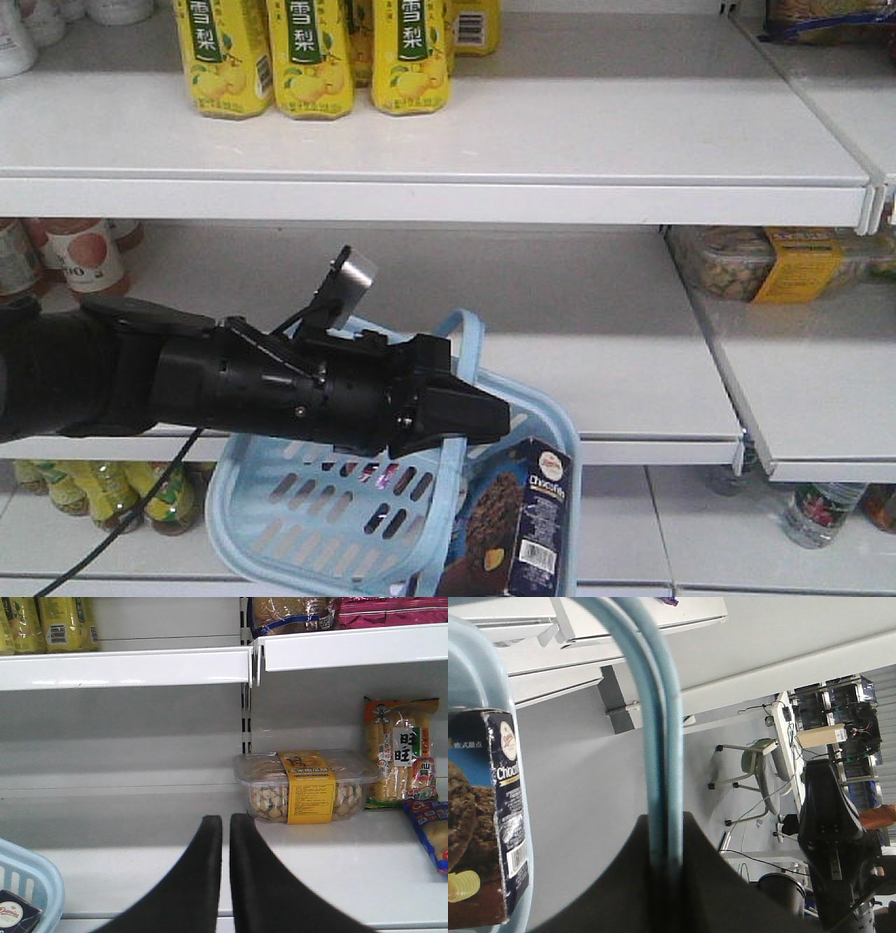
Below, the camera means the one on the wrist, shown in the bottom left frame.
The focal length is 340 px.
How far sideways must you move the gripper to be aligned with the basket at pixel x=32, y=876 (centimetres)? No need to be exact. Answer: Something like 20 cm left.
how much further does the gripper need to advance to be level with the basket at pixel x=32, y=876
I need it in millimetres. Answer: That'd be 195 mm.
